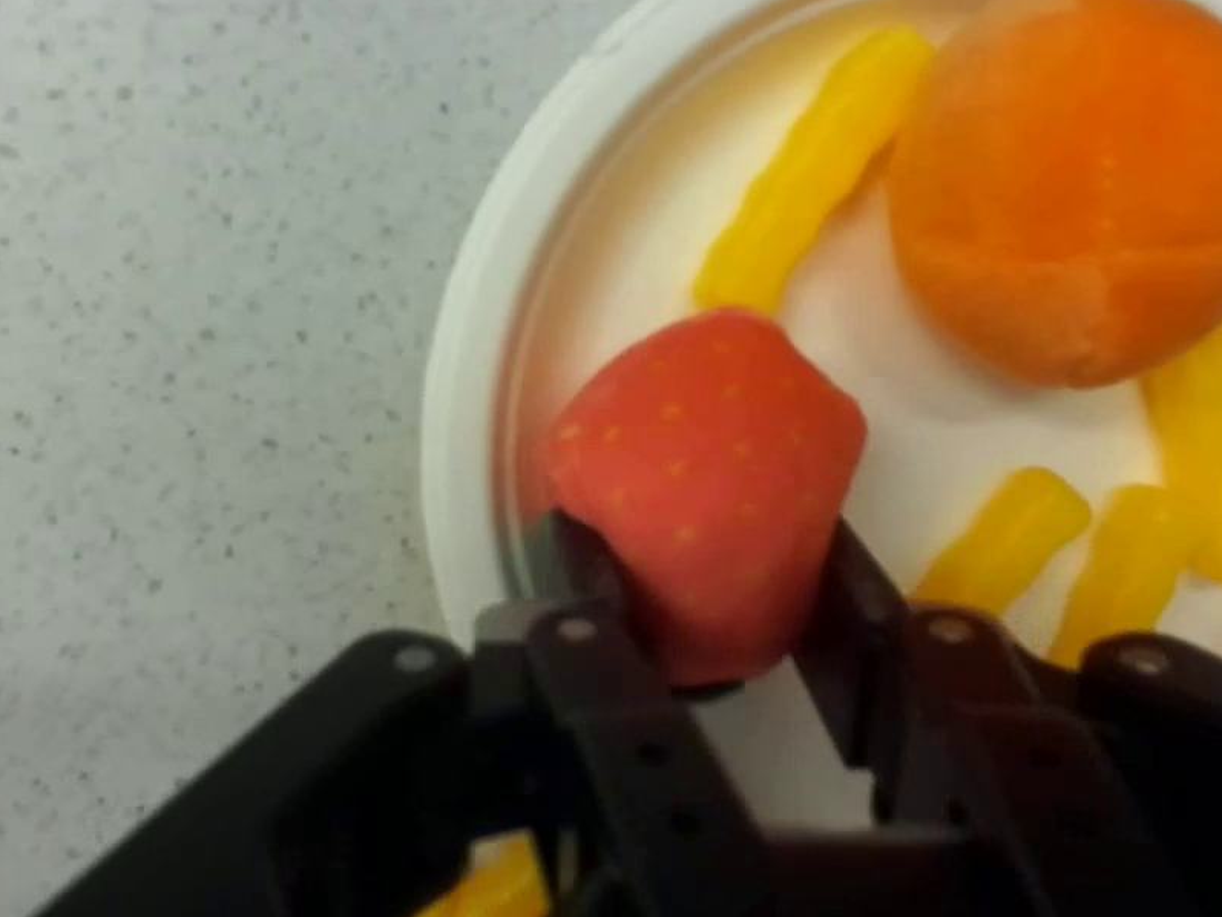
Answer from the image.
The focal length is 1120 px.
The red strawberry-like toy at (702,448) has a width of 40 mm.
In the comparison between the white plate and the orange toy at (1106,160), the closer to the camera is the orange toy.
